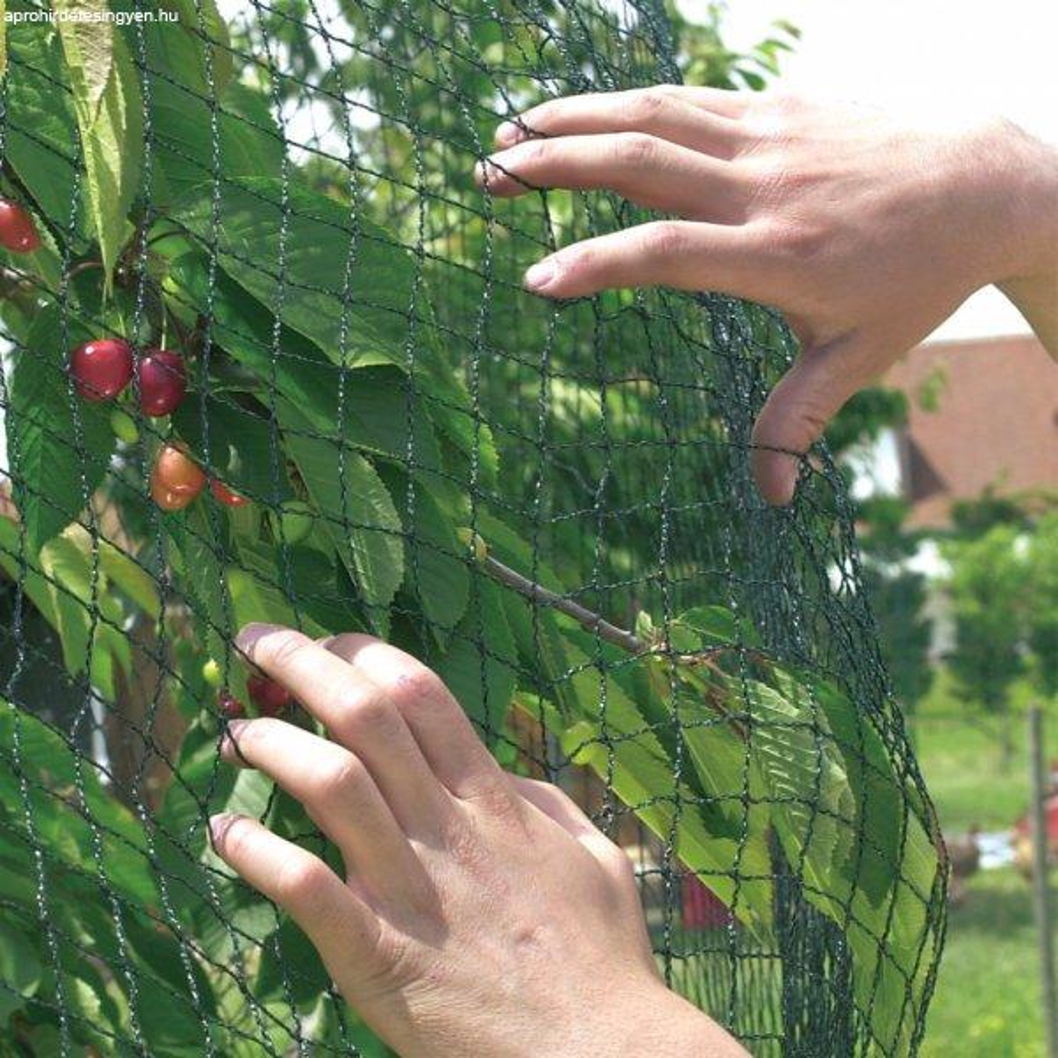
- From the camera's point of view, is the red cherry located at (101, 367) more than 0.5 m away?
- yes
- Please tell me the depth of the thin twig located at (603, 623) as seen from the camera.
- 96.0 cm
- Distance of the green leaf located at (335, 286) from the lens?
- 86.6 cm
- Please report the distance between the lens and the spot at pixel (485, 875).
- 78.4 cm
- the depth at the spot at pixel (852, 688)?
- 99.0 cm
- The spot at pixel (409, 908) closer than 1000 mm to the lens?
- yes
